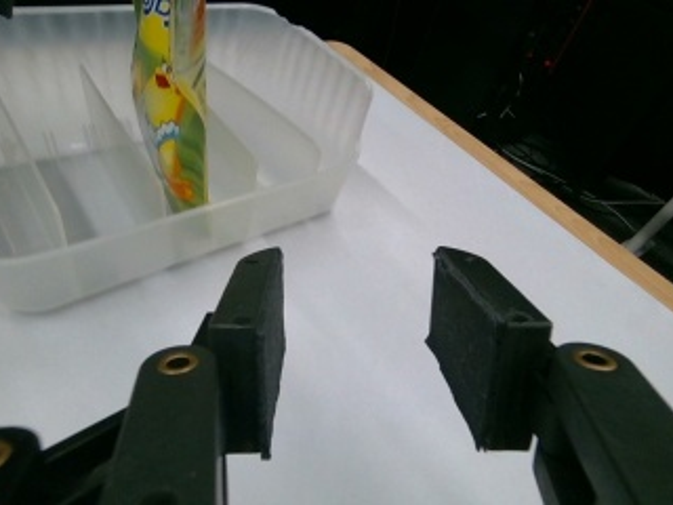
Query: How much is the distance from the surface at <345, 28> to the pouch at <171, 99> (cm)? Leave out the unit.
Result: 134.8
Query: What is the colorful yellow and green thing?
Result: A printed packet or pouch.
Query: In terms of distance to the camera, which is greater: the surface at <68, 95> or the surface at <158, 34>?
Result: surface at <68, 95>
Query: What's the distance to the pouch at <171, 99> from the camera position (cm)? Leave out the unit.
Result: 22.1
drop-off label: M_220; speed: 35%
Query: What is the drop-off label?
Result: The drop-off label is M_220.
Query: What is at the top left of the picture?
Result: It is a translucent plastic tray with dividers.
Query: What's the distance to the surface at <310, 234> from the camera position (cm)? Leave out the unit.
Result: 31.5
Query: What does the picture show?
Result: Black gripper fingers are over a white table, with a translucent divided tray holding a yellow and green packet nearby.
